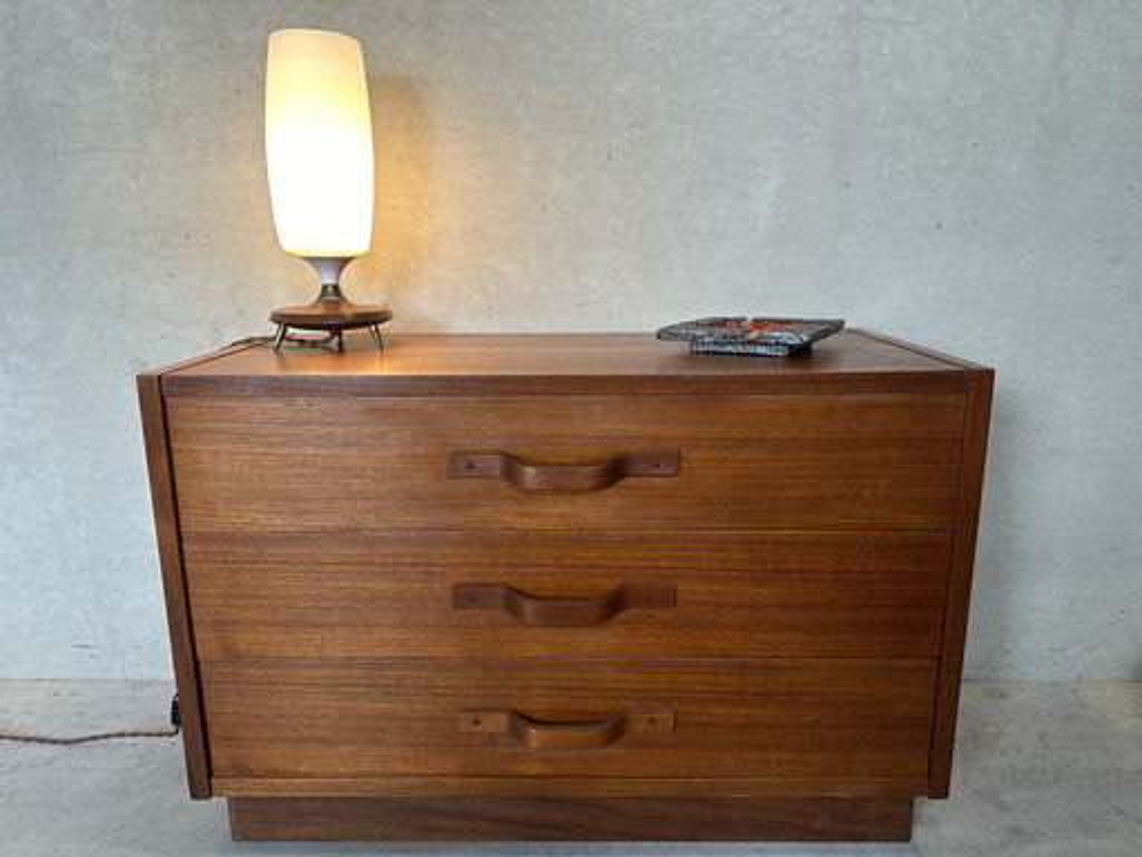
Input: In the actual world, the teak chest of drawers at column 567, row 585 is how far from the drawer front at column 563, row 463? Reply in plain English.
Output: ~13.4 cm
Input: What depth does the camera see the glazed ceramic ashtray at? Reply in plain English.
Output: Roughly 103.2 cm from the viewpoint.
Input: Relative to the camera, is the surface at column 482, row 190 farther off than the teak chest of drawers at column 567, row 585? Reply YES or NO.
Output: YES
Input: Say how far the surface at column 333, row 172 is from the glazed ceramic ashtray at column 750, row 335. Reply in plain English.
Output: About 52.3 cm.
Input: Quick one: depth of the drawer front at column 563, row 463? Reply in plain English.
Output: Close to 95.9 cm.
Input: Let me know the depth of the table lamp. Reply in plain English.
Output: Estimated at 109.9 cm.
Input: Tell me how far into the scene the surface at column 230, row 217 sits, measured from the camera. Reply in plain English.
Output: Somewhere near 127.7 cm.
